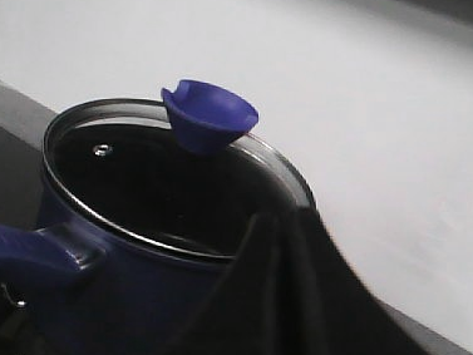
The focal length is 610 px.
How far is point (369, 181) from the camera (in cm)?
60.8
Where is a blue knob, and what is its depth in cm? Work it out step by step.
Position in the image: (208, 117)
Edges: (172, 125), (244, 101)
Size in the image = √((244 − 172)² + (125 − 101)²) = 76 px
Actual size ≈ 5.0 cm
Depth = focal length × actual size ÷ size in the image = 610 × 5.0 ÷ 76 = 40.1 cm
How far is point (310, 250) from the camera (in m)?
0.094
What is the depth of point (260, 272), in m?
0.088
